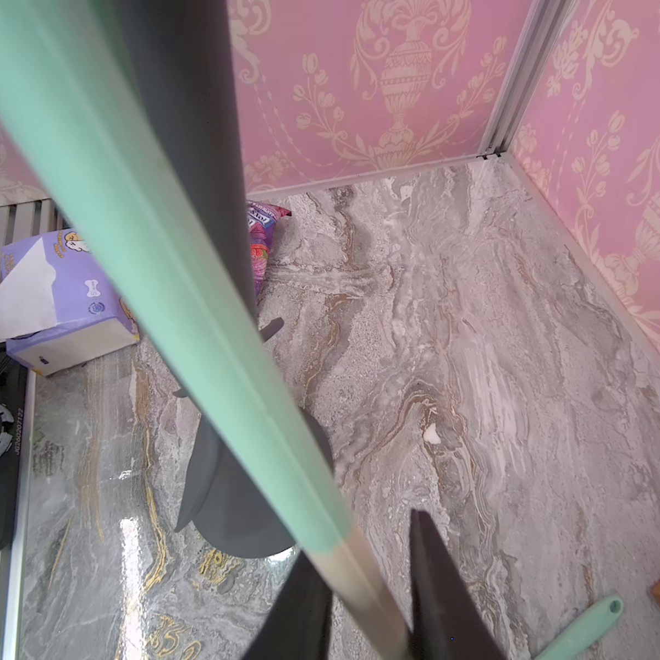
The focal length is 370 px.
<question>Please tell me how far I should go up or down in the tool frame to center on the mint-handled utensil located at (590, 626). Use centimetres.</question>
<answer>28.8cm down</answer>
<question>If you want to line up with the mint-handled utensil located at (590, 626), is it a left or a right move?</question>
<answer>right</answer>
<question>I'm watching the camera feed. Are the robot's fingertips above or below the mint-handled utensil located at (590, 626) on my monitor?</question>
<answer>above</answer>
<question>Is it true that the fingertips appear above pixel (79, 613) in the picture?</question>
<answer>yes</answer>
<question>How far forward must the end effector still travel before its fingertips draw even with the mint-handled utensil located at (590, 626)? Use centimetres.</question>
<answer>roughly 12.3cm</answer>
